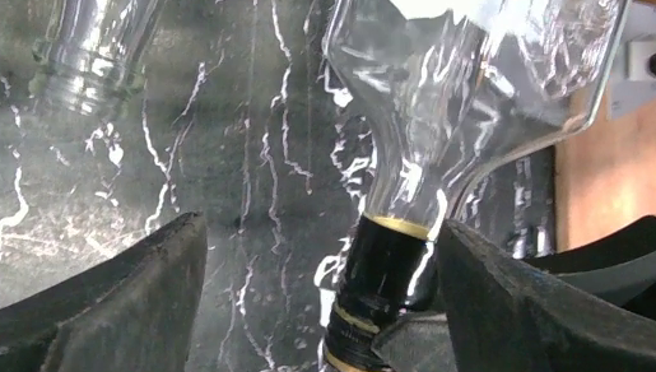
**Is pixel (623,271) or pixel (224,14) the nearer one?**
Pixel (623,271).

**What is the distance between the camera and pixel (645,255)? No need to be exact. Write numbers in words.**
Twenty centimetres.

**Identify whichever of pixel (147,29) and pixel (246,1) lies farther from the camera.**
Pixel (246,1).

**Compute the depth of pixel (460,254) in camera coordinates. No need to be exact. Write numbers in words.**
Twelve centimetres.

